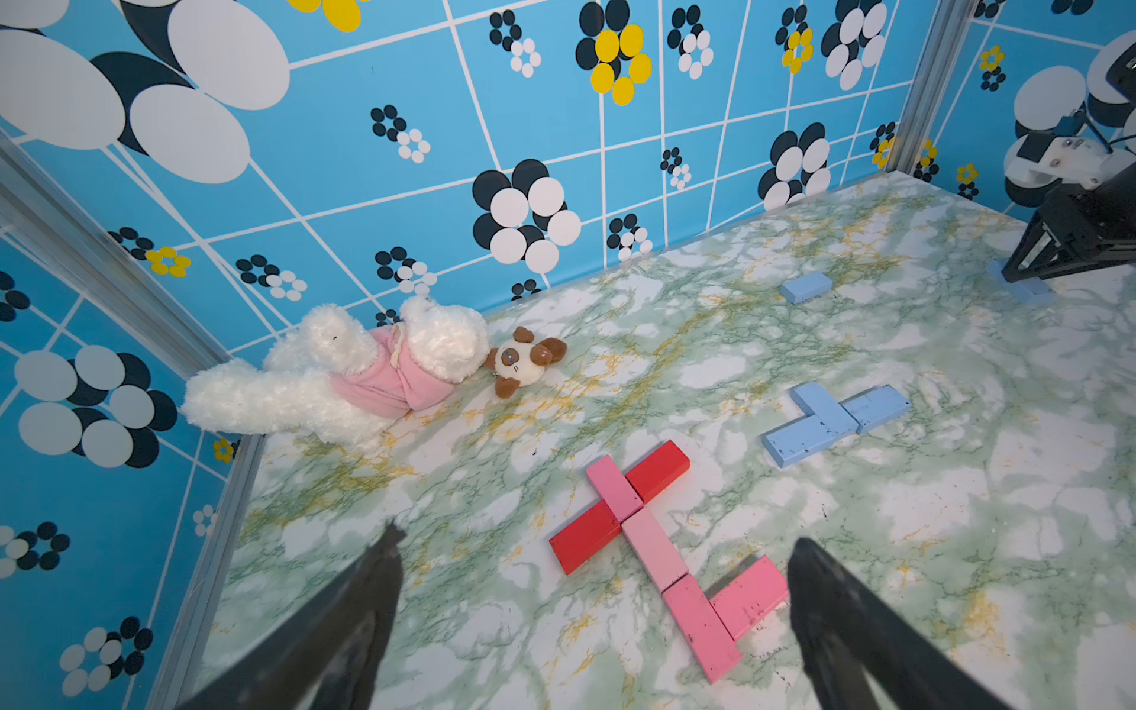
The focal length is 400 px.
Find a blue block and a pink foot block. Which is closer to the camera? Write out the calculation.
Blue block: at (806, 287), depth ~ 54.8 cm
Pink foot block: at (755, 593), depth ~ 31.5 cm
Compare the depths: 31.5 < 54.8
Answer: pink foot block
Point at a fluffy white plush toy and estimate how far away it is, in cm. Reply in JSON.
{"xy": [345, 376], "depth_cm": 39.8}
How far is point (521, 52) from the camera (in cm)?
48.5
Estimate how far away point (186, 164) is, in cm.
42.6
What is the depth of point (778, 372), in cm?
47.3
